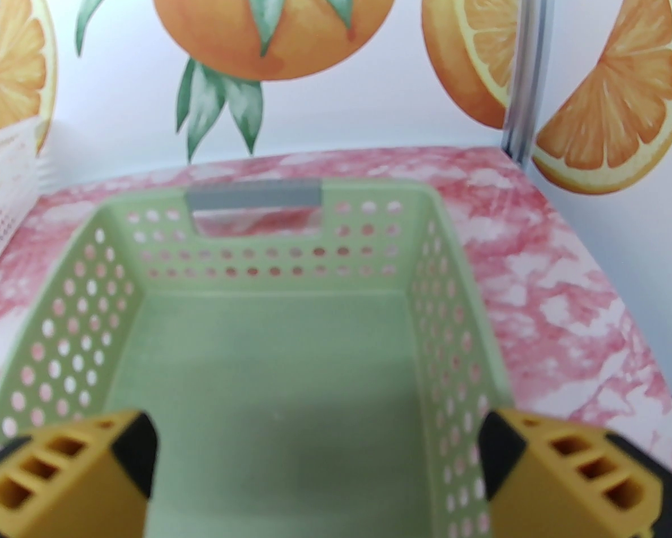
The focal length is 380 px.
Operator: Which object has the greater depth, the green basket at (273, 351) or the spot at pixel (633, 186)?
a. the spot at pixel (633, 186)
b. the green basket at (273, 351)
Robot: a
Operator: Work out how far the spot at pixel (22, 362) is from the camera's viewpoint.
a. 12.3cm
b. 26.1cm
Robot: a
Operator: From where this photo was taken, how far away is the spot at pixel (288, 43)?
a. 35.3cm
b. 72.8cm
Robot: a
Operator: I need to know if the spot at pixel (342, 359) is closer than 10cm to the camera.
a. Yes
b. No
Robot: b
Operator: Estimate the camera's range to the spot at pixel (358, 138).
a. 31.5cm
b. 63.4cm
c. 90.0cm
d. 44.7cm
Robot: d
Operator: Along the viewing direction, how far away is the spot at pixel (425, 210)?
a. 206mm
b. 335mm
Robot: a
